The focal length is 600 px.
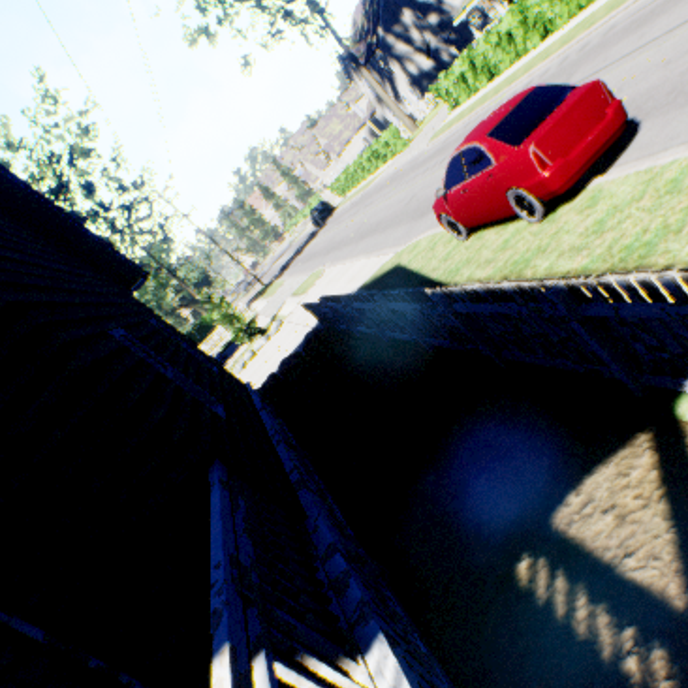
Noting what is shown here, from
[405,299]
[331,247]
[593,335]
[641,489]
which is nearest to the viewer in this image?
[641,489]

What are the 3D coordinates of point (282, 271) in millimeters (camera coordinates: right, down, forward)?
(-5123, -6449, 57656)

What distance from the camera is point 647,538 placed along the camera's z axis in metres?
3.62

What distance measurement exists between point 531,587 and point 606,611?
75 centimetres

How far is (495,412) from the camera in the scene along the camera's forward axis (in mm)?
6509

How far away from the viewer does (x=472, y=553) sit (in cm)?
505

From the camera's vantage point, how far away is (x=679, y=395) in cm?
417

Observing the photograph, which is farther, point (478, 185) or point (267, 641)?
point (478, 185)

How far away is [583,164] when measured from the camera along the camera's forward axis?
8.56m

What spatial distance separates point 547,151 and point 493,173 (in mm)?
1177

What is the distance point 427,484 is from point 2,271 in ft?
15.0

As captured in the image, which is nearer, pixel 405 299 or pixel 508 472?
pixel 508 472

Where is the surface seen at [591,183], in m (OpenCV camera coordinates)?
(3.79, -2.44, 8.88)

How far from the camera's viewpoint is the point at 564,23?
2429 cm

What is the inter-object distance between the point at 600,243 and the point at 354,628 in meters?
5.54

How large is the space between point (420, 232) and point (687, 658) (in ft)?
50.9

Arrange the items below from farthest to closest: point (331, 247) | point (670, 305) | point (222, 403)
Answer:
point (331, 247), point (222, 403), point (670, 305)

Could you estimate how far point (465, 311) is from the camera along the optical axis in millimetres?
6450

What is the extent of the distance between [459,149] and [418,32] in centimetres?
5319

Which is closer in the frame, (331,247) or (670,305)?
(670,305)

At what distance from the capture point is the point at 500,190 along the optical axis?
31.8ft

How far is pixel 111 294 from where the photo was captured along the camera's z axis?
11582 mm

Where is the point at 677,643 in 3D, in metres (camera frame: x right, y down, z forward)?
(1.85, 1.66, 2.97)
